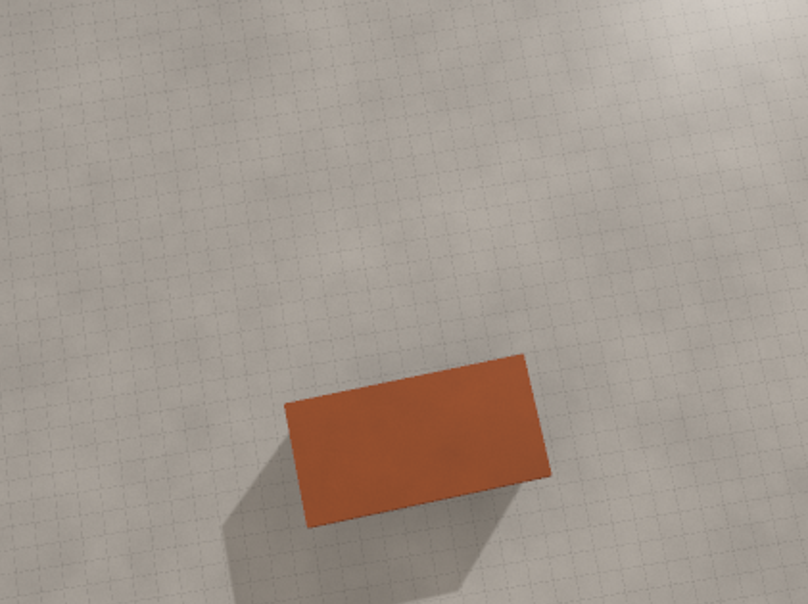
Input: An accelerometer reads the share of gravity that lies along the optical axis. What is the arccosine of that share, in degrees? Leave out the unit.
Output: 12
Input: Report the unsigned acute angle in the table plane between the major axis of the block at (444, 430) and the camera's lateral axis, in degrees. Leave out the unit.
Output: 12
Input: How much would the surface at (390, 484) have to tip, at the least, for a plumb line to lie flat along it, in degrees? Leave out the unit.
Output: 90
